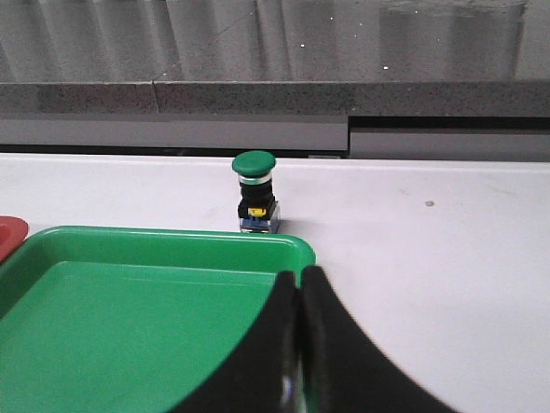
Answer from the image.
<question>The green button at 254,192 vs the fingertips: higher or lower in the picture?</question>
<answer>higher</answer>
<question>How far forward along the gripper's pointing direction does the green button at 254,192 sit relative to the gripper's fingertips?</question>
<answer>27 cm</answer>
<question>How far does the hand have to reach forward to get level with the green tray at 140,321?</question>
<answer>18 cm</answer>
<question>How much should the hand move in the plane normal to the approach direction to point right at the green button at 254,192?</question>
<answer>left 4 cm; down 8 cm</answer>
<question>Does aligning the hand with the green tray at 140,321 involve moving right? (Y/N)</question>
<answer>N</answer>
